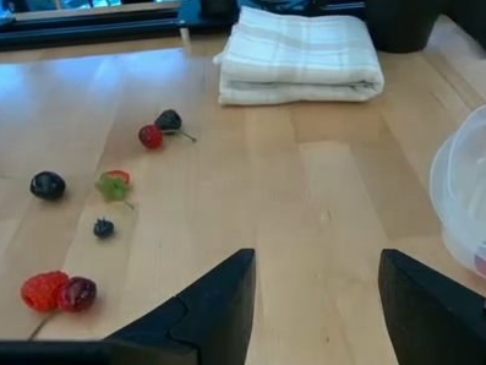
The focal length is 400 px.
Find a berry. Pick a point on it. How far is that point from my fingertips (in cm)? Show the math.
Where the fingertips would meet: at (320, 268), depth: about 11.0 cm
Berry: at (42, 287), depth: about 24.6 cm
Ahead = object depth - fingertip depth = 24.6 - 11.0 = 13.6 cm
Right of the fingertips: about -16.2 cm
Down from the fingertips: about 3.6 cm
Distance = sqrt(ahead^2 + right^2 + down^2) = sqrt(13.6^2 + (-16.2)^2 + 3.6^2) = 21.5 cm
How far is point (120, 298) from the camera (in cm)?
26.0
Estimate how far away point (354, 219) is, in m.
0.30
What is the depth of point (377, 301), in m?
0.25
